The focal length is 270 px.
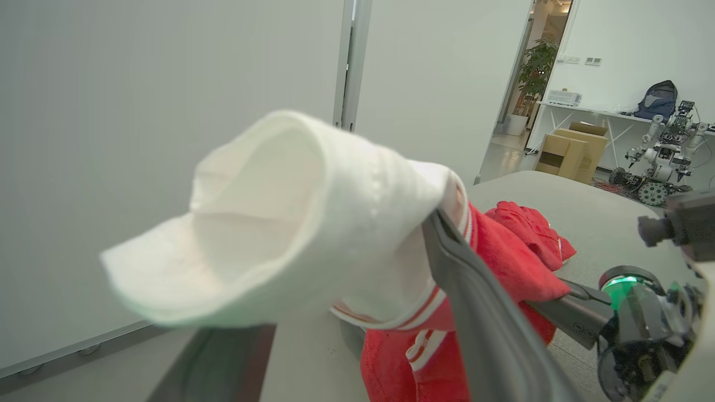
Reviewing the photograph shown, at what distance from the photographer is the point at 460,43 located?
0.962 meters

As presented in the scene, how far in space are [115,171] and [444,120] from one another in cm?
101.4

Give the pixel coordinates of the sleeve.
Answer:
[279,223]

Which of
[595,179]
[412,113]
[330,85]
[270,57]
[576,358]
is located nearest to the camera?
[576,358]

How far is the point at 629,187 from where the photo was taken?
2.714 m

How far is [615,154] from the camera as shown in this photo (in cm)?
309.6

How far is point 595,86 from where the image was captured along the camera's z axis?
3194 mm

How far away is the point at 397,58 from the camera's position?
79.1 cm

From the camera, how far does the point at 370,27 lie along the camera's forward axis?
689 millimetres

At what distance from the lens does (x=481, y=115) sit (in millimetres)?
1266

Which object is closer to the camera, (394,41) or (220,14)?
(220,14)

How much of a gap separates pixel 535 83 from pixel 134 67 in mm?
4707

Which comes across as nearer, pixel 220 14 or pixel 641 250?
pixel 220 14

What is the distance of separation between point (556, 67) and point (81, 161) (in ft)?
15.123

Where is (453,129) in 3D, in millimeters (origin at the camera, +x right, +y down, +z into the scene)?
(405, -262, 1147)

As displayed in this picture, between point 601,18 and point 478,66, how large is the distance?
345.1cm

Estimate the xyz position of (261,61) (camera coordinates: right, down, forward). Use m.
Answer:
(-0.194, -0.264, 0.546)

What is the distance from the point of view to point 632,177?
270.2 cm
